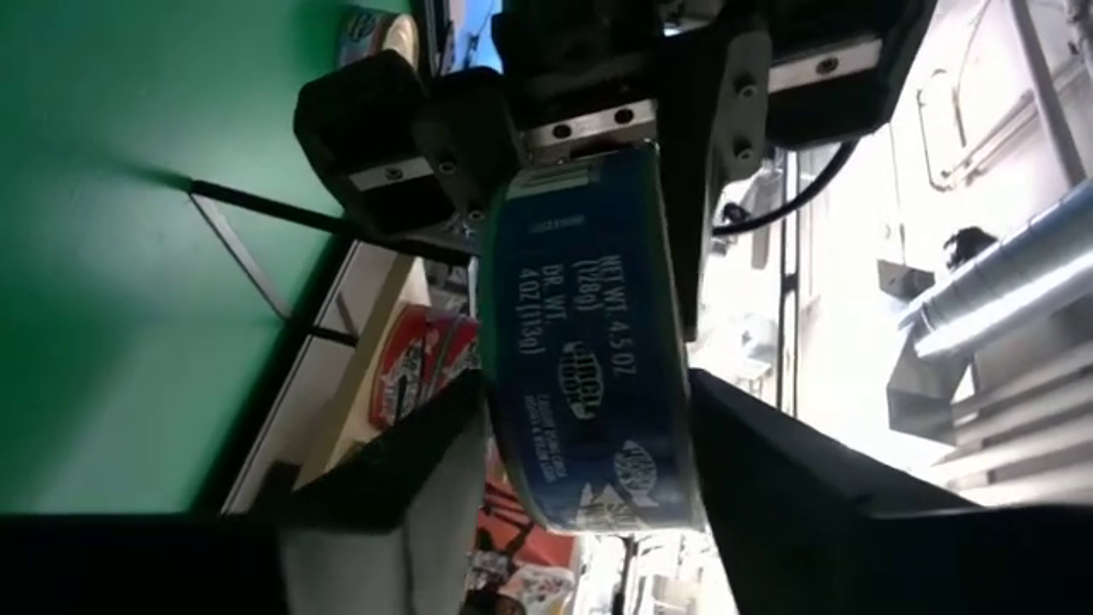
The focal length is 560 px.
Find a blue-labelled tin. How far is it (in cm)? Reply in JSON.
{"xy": [583, 342], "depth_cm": 8.8}
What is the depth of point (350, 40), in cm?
45.5
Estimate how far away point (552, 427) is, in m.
0.09
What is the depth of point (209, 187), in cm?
33.4
